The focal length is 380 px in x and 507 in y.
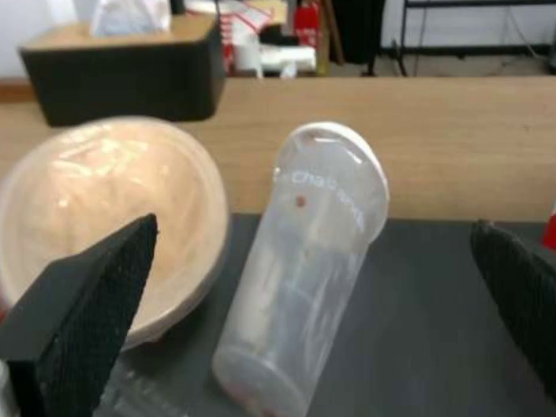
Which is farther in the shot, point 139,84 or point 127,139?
point 139,84

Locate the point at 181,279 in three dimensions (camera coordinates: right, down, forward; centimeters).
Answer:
(-5.4, 3.0, 21.4)

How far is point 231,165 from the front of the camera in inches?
16.34

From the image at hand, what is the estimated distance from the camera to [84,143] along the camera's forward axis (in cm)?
33.3

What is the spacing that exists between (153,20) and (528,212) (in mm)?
436

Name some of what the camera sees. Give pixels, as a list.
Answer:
- shallow beige bowl (112, 217)
- clear plastic cup (302, 265)

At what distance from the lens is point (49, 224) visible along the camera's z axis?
0.290 m

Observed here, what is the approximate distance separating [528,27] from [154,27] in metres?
2.553

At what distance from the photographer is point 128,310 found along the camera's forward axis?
10.4 cm

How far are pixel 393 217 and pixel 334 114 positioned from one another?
16.4 cm

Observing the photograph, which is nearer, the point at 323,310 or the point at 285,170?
the point at 323,310

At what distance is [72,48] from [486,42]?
2.543m

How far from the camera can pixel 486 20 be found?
2.309 m

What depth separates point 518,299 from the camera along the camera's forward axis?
100 millimetres

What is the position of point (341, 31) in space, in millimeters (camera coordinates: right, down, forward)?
(416, -865, 2481)

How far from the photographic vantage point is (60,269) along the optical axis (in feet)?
0.295

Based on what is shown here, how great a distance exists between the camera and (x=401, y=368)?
0.247 meters

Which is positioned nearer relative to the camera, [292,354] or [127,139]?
[292,354]
